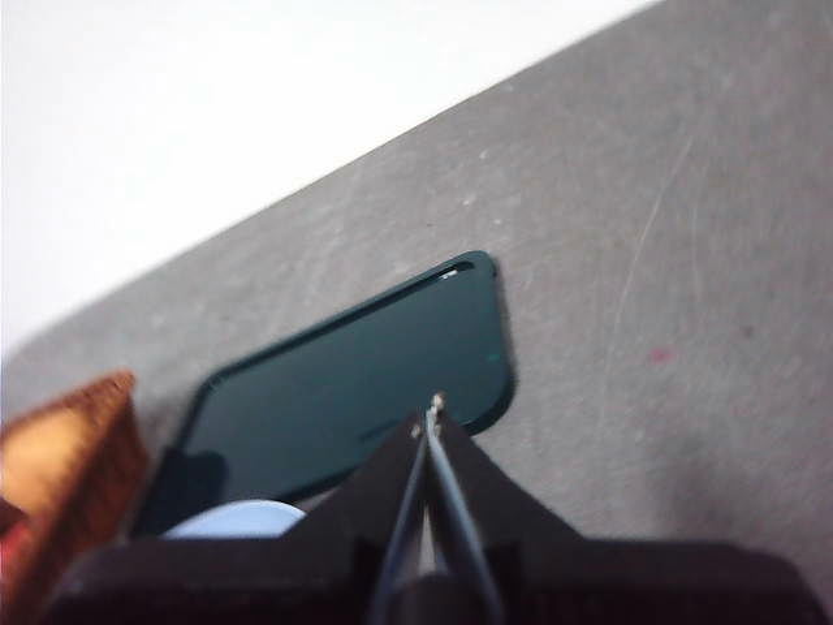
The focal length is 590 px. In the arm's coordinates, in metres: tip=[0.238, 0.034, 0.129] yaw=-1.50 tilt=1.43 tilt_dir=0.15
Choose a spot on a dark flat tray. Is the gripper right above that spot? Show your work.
Dark flat tray: pixel (353, 383)
Where the gripper would land: below the picture
Gap right in the picture: about -0.108 m
Gap up in the picture: about 0.201 m
Picture right, in the arm's axes = (cos(yaw), sin(yaw)) = (cos(-1.50), sin(-1.50)) = (0.071, -0.997)
Picture up, in the arm's axes = (-sin(yaw), cos(yaw)) = (0.997, 0.071)
Move = gap right * picture right + gap up * picture up = -0.108 * (0.071, -0.997) + 0.201 * (0.997, 0.071) = (0.193, 0.122) m
Goal = tip + move = (0.238, 0.034) + (0.193, 0.122) = (0.431, 0.156) m
Length of the move = sqrt(0.193^2 + 0.122^2) = 0.228 m
Lined up (within 0.02 m)? 0.228 >= 0.02, so no
